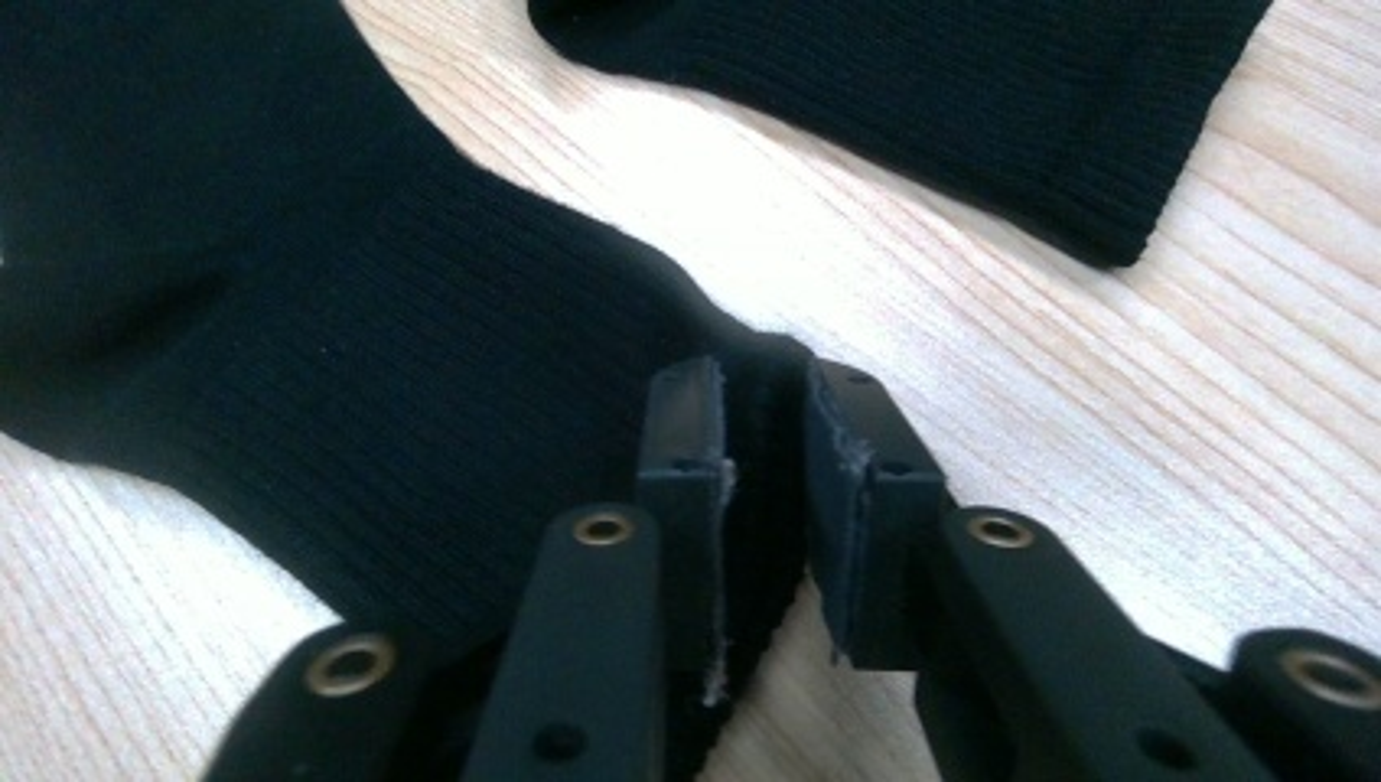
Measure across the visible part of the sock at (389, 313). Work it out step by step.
Physical size ≈ 7.2 cm
Opposite edges: (262, 549), (470, 165)
Size in pixels = √((470 - 262)² + (549 - 165)²) = 437 px
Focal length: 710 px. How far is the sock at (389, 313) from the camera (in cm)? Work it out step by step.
Depth = focal length · physical size / size in pixels = 710 · 7.2 / 437 = 11.7 cm
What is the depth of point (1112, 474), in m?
0.111
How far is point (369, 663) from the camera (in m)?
0.060
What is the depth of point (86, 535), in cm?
11.6
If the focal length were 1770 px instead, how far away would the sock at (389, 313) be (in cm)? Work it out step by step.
Depth = focal length · physical size / size in pixels = 1770 · 7.2 / 437 = 29.2 cm
